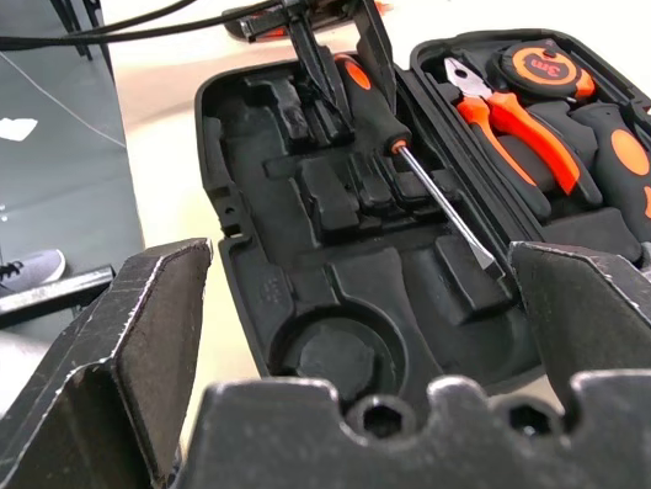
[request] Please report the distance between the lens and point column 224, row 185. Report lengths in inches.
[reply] About 10.1 in.
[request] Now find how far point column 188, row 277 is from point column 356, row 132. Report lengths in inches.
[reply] About 8.9 in.
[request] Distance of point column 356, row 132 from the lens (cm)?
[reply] About 29.8 cm.
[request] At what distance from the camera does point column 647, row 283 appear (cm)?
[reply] About 6.9 cm.
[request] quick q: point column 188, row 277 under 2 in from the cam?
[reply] No.
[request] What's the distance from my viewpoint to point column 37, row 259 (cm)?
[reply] About 116.8 cm.
